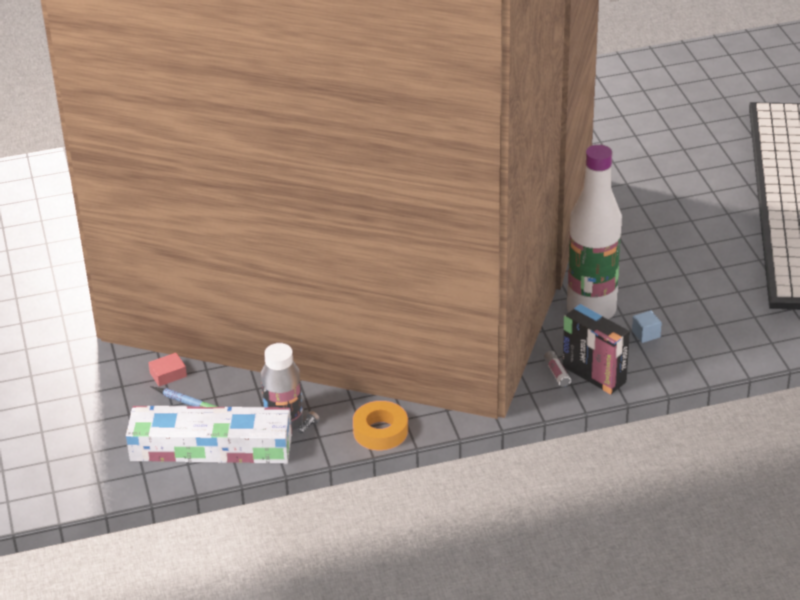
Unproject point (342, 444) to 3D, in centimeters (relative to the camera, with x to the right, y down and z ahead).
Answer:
(-6.5, 16.3, 216.3)

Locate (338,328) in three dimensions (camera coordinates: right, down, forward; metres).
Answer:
(-0.070, 0.032, 2.177)

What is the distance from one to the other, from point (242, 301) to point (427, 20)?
469 millimetres

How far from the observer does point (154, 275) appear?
7.266ft

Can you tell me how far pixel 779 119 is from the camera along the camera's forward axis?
8.556 feet

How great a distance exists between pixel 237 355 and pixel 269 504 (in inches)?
32.27

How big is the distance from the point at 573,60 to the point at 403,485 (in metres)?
1.05

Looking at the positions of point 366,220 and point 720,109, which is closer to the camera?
point 366,220

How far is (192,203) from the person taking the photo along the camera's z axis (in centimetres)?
212.6

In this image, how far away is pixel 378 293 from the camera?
83.64 inches

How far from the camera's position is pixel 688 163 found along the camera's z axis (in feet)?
8.41

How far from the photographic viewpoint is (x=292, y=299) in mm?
2171

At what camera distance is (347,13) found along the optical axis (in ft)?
6.25

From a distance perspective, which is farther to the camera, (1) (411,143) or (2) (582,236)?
(2) (582,236)

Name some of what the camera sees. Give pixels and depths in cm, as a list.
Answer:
- cube (646, 326): 226.9 cm

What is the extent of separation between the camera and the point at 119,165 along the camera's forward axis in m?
2.12

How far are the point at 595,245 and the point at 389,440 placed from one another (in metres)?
0.34
